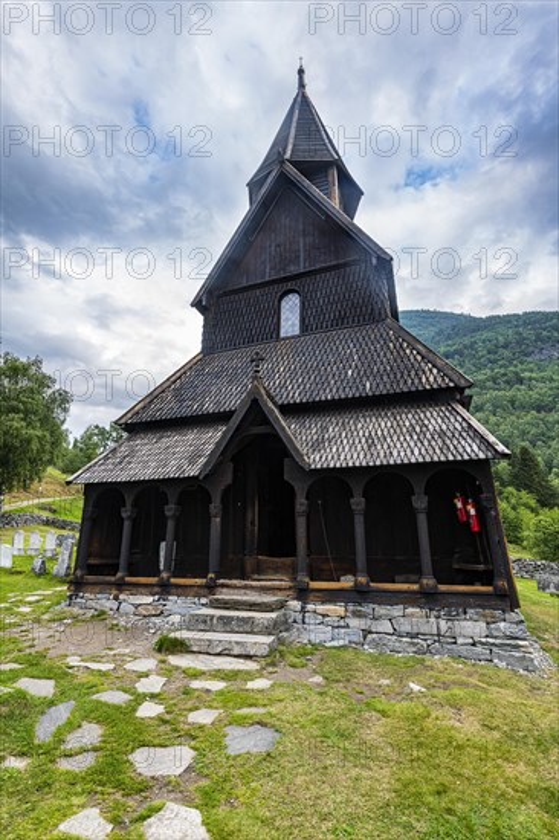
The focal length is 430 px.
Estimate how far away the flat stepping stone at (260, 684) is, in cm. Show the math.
Edge pixels: (246, 684), (272, 684)
True size: about 32.7 cm
Size in the image = 272 - 246 = 26 px
Depth = focal length * true size / size in the image = 430 * 32.7 / 26 = 540.8 cm
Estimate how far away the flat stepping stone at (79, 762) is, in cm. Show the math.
Edge pixels: (57, 766), (97, 755)
True size: about 33.4 cm
Size in the image = sqrt((97 - 57)^2 + (766 - 755)^2) = 41 px
Depth = focal length * true size / size in the image = 430 * 33.4 / 41 = 350.3 cm
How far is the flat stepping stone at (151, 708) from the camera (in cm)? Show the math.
Edge pixels: (136, 711), (164, 710)
True size: about 30.2 cm
Size in the image = sqrt((164 - 136)^2 + (711 - 710)^2) = 28 px
Depth = focal length * true size / size in the image = 430 * 30.2 / 28 = 463.8 cm
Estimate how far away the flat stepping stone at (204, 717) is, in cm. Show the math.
Edge pixels: (188, 715), (217, 718)
True size: about 29.7 cm
Size in the image = sqrt((217 - 188)^2 + (718 - 715)^2) = 29 px
Depth = focal length * true size / size in the image = 430 * 29.7 / 29 = 440.4 cm
